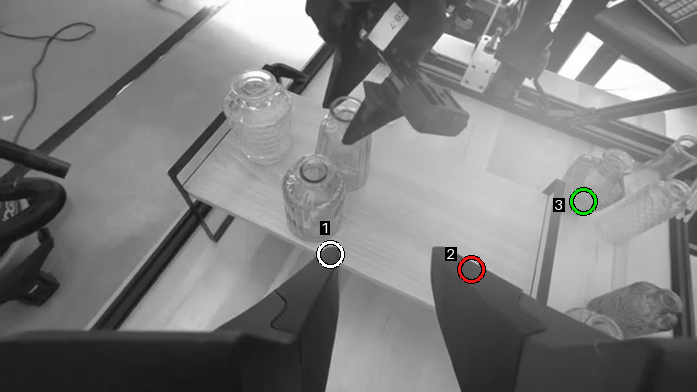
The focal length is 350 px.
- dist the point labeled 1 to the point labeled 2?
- about 1.5 in
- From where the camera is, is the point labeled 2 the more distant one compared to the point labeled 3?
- no
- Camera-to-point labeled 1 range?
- about 3.9 in
